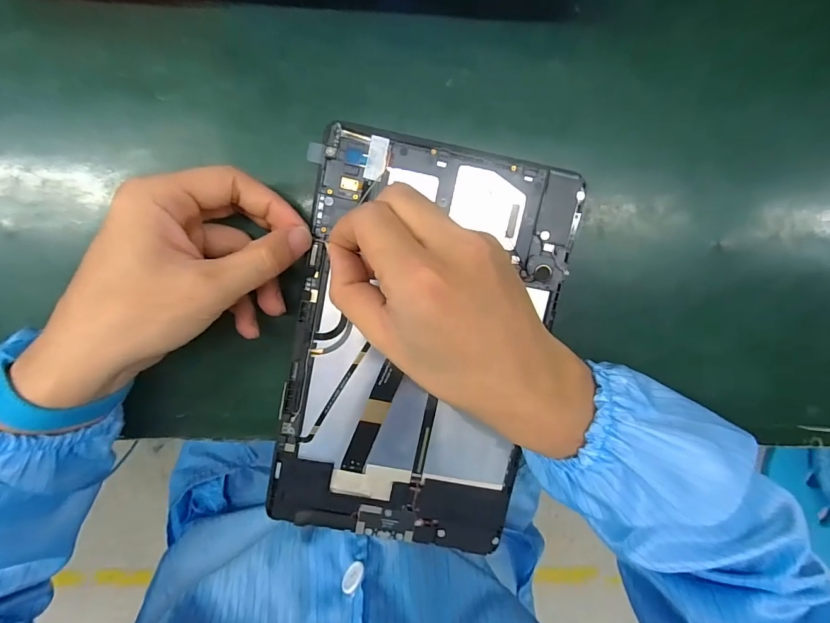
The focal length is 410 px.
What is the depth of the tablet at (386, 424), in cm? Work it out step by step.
Edges: (453, 144), (369, 536)
Real size ≈ 24.2 cm
Size in pixels = √((453 − 369)² + (536 − 144)²) = 401 px
Distance from the camera = focal length × real size / size in pixels = 410 × 24.2 / 401 = 24.7 cm
